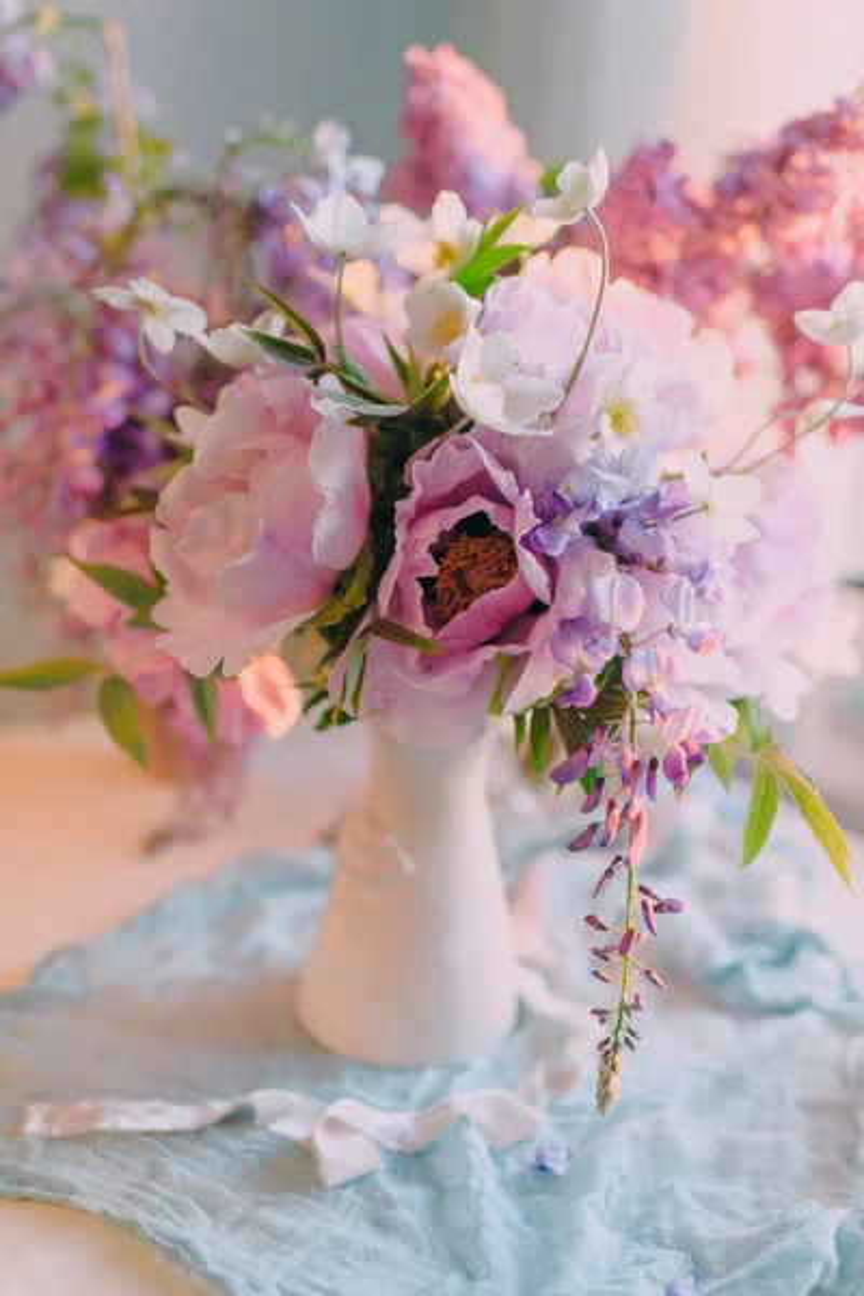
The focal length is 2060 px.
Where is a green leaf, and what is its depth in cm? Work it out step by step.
Position in the image: (815, 813)
Edge pixels: (774, 748), (854, 888)
Size in pixels = sqrt((854 - 774)^2 + (888 - 748)^2) = 161 px
True size: about 6.8 cm
Depth = focal length * true size / size in pixels = 2060 * 6.8 / 161 = 87.0 cm
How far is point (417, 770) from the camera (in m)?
0.955
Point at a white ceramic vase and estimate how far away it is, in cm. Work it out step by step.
Position in the image: (413, 916)
Edge pixels: (400, 1063), (430, 748)
Size in pixels = sqrt((430 - 400)^2 + (1063 - 748)^2) = 316 px
True size: about 15.1 cm
Depth = focal length * true size / size in pixels = 2060 * 15.1 / 316 = 98.4 cm
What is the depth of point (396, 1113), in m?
0.950
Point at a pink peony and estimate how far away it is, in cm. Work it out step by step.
Position in the image: (258, 523)
Edge pixels: (197, 675), (309, 387)
Size in pixels = sqrt((309 - 197)^2 + (675 - 387)^2) = 309 px
True size: about 12.7 cm
Depth = focal length * true size / size in pixels = 2060 * 12.7 / 309 = 84.7 cm
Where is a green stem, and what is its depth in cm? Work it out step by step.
Position in the image: (597, 303)
Edge pixels: (562, 402), (599, 221)
Size in pixels = sqrt((599 - 562)^2 + (402 - 221)^2) = 185 px
True size: about 6.9 cm
Depth = focal length * true size / size in pixels = 2060 * 6.9 / 185 = 76.8 cm
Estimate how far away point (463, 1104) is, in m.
0.943
